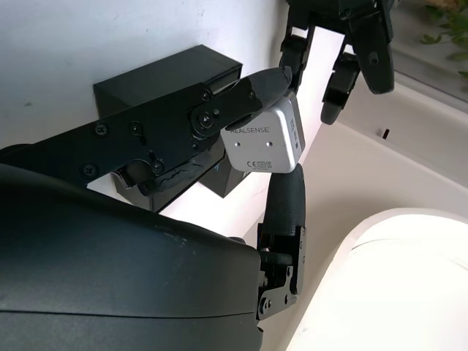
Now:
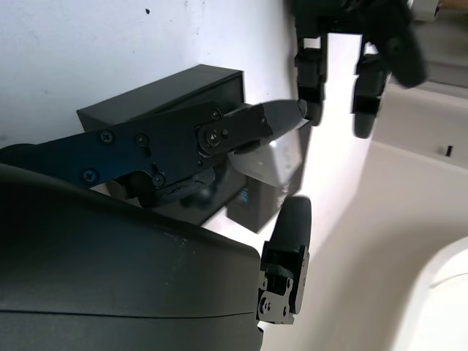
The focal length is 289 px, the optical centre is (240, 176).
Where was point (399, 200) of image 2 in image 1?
[339, 174]
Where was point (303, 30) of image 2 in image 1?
[295, 20]
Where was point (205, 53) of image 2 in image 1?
[204, 34]
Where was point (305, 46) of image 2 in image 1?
[292, 33]
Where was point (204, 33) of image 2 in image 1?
[208, 15]
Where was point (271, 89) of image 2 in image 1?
[253, 68]
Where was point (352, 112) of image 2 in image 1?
[323, 101]
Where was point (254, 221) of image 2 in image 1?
[222, 187]
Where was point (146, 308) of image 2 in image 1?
on the gripper
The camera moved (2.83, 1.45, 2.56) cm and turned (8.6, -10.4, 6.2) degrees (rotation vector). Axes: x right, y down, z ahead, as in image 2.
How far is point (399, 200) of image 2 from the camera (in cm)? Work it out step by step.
In image 1: (339, 174)
Lens distortion: small
Corrected for the turn = (339, 174) rotated by (-8.6, 10.4, -6.2) degrees = (405, 205)
Shift in x = 405 − 399 = 6 px, too small to triangulate
Depth by eye ≈ 92.5 cm
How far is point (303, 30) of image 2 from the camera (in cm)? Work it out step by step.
In image 1: (295, 20)
Lens distortion: small
Corrected for the turn = (295, 20) rotated by (-8.6, 10.4, -6.2) degrees = (331, 59)
Shift in y = 59 − 30 = 29 px
Pixels from centre = 59 − 176 = -117 px
Depth = (focal length × move down − pixels from centre × move ahead) / shift = (289 × 1.45 − (-117) × 2.56) / 29 = (419.05 − (-299.52)) / 29 = 718.57 / 29 = 24.8 cm
